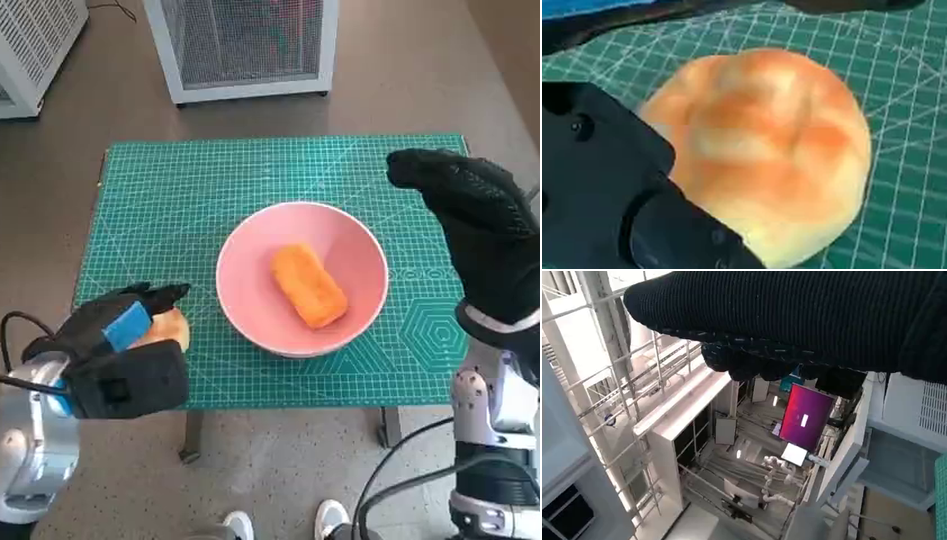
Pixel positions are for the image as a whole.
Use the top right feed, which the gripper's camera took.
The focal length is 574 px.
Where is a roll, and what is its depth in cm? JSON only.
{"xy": [767, 150], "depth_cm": 16.7}
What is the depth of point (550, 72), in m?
0.243
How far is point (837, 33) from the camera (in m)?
0.254
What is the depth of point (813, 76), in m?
0.188
